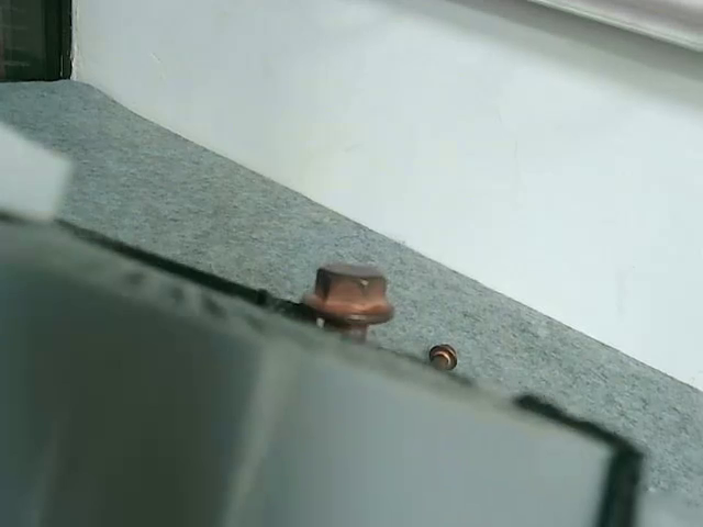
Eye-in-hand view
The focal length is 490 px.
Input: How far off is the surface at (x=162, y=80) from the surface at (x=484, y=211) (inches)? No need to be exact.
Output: 17 in
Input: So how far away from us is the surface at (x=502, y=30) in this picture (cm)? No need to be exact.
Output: 41 cm
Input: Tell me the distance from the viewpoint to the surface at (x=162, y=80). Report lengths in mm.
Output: 610 mm
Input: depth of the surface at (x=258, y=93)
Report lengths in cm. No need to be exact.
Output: 55 cm
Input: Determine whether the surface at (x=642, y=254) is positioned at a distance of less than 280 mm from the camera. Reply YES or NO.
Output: NO
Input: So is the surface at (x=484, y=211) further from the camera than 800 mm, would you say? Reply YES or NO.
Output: NO
